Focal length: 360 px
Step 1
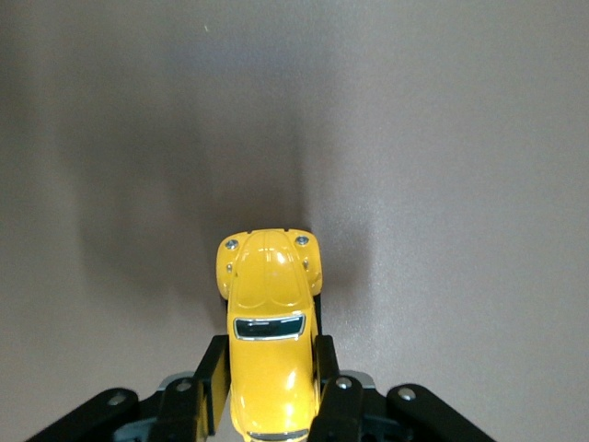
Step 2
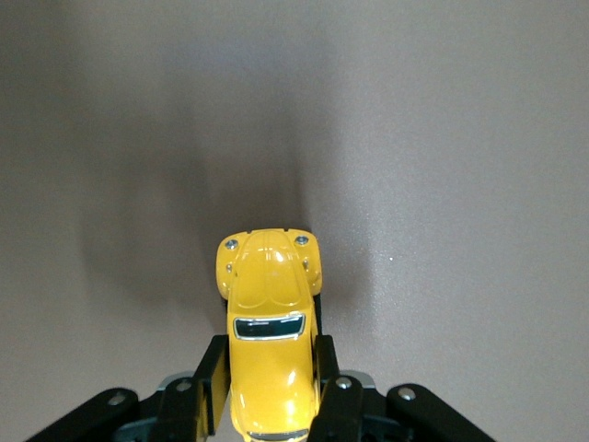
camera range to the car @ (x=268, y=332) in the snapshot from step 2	0.137 m
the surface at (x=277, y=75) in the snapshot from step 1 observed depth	0.162 m
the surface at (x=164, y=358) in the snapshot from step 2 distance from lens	0.170 m
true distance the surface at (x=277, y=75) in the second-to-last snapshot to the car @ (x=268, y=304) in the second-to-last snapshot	0.102 m
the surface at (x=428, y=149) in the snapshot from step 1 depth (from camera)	0.166 m
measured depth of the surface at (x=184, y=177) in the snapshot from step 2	0.162 m
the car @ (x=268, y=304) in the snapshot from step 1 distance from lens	0.139 m
